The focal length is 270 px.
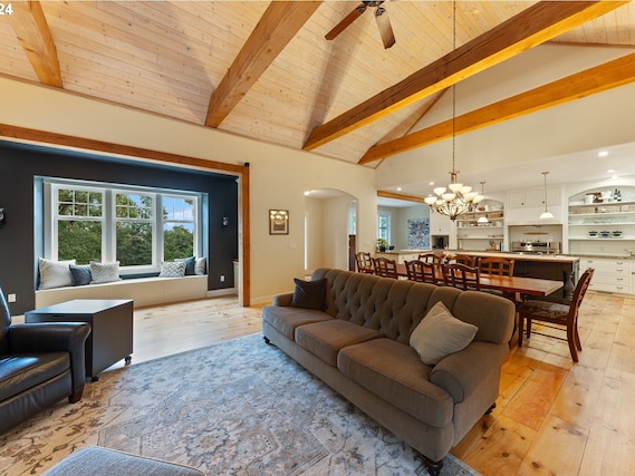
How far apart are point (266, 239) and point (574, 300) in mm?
4498

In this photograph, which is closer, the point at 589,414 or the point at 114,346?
the point at 589,414

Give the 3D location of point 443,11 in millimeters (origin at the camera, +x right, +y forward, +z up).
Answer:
(1764, 3734, 3166)

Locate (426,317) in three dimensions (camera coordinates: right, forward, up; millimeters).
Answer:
(832, 2034, -601)

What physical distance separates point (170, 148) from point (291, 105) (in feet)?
7.04

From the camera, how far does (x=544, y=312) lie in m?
2.93

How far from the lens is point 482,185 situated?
22.4 ft

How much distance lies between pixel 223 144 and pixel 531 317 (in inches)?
200

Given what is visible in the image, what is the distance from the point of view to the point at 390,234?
11.0 m

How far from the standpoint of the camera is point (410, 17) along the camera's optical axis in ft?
12.2

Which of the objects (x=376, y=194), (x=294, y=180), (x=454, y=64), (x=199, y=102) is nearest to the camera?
(x=454, y=64)

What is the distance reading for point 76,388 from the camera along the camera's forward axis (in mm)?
2102

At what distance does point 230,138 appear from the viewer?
15.9ft

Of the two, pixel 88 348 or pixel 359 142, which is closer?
pixel 88 348

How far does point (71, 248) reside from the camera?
494cm

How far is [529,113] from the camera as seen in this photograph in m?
4.25

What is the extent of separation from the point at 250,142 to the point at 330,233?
4.71 metres

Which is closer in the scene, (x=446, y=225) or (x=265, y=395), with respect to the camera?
(x=265, y=395)

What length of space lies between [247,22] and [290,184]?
2.80m

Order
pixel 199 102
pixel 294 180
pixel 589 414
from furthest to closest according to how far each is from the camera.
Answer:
pixel 294 180, pixel 199 102, pixel 589 414

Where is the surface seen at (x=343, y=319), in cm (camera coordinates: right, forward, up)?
(28, 288, -87)

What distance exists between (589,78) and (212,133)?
557 cm

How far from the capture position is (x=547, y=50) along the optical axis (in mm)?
4195
